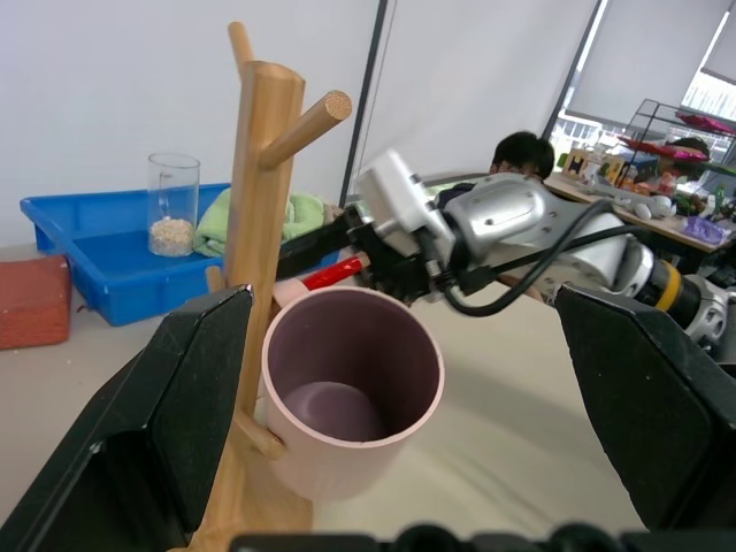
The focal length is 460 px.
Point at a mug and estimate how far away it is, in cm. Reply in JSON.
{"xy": [359, 405], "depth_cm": 27.5}
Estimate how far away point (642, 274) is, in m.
0.302
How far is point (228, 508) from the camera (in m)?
0.269
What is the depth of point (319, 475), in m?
0.211
